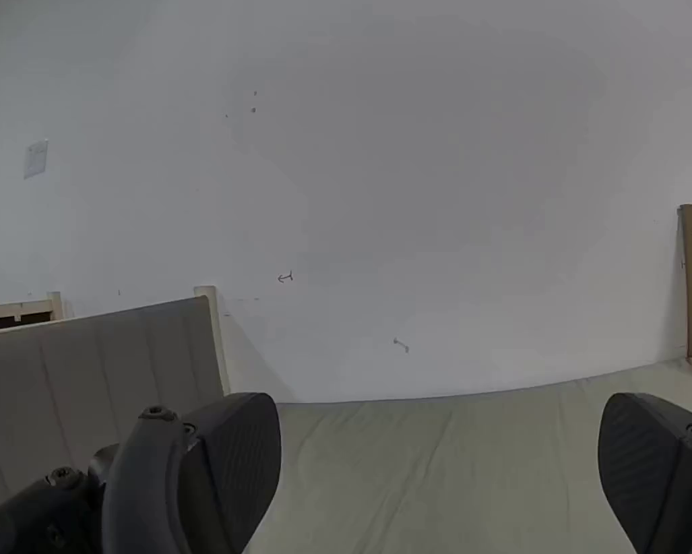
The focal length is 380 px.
> What's the depth of pixel (364,337) in this frame? Give it in mm.
1118 millimetres
> Camera distance of pixel (343,395)? Give it in mm.
1147 millimetres
> Please tell me the depth of pixel (395,22) as seen from the camera. Give it in mm.
1027 millimetres
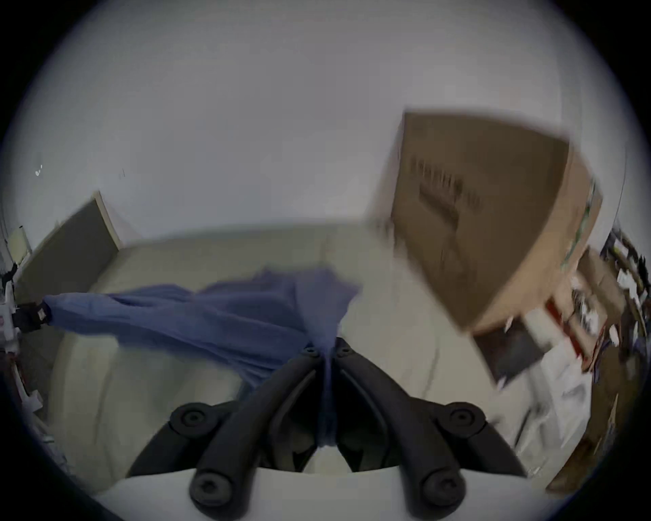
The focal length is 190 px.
> What's the depth of pixel (218,133) in this frame? Give it in mm.
516 millimetres
> Camera distance of pixel (179,196)? Give it in mm.
635 millimetres
> Please tell me the depth of pixel (464,137) as seen from the camera. Give it in mm.
305 millimetres
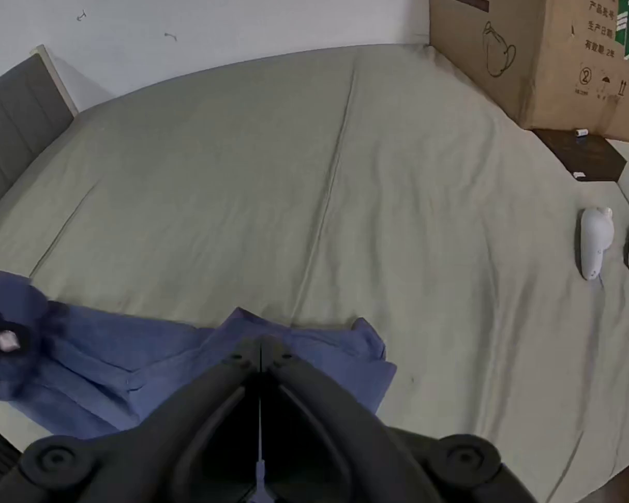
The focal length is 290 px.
> What's the depth of pixel (99,211) in this frame? Give it in mm.
437 millimetres
> Camera distance of pixel (472,163)? Give it in mm.
422 millimetres
> Please tell me the depth of pixel (176,125) as seen from the camera. Give it in mm.
602 millimetres
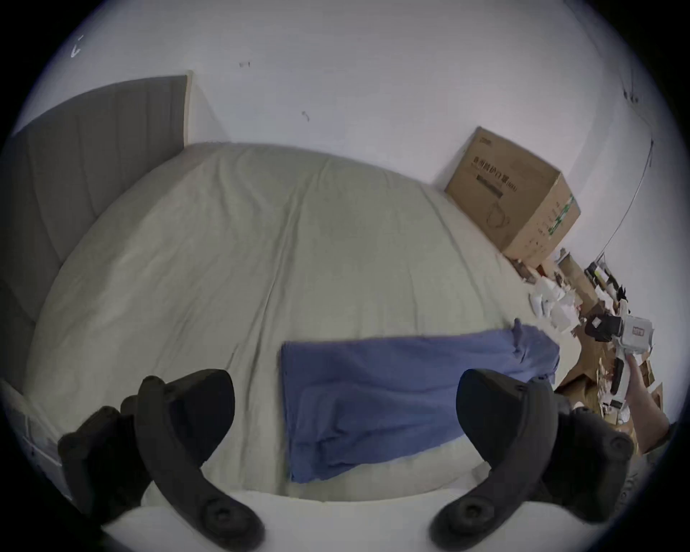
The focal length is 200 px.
> What's the depth of pixel (470,387) in this frame? Give it in mm.
69 millimetres
> Camera distance of pixel (203,139)? Give it in mm.
679 millimetres
> Please tell me the depth of pixel (211,349) as seen from the camera. Give it in mm.
208 millimetres
